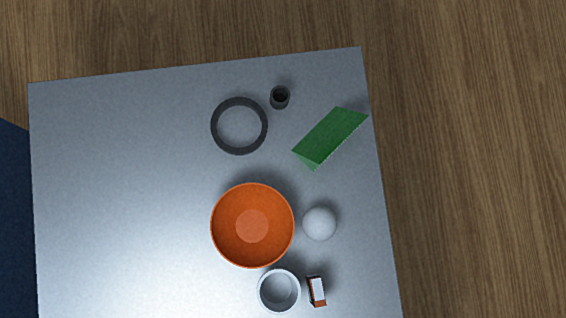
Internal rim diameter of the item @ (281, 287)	6 centimetres
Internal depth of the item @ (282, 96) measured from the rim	4 centimetres
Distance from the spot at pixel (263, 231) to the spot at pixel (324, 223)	11 centimetres
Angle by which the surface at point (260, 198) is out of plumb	35°
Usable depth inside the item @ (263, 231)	6 centimetres
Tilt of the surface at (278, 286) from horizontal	0°
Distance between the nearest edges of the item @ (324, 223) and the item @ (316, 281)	5 centimetres
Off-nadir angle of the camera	8°
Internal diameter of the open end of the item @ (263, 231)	13 centimetres
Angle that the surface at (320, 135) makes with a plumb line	25°
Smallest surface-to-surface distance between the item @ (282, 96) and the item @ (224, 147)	2 centimetres
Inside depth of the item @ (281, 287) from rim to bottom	9 centimetres
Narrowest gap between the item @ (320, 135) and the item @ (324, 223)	6 centimetres
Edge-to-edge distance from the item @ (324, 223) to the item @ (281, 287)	6 centimetres
